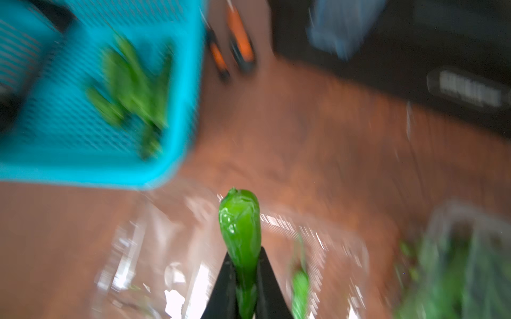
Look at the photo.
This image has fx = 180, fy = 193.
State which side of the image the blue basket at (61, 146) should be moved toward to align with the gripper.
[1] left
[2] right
2
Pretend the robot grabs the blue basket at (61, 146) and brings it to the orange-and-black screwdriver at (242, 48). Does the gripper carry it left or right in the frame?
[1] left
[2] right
2
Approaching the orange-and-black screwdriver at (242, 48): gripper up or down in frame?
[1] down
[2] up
2
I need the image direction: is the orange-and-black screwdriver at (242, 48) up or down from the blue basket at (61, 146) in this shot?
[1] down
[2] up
2
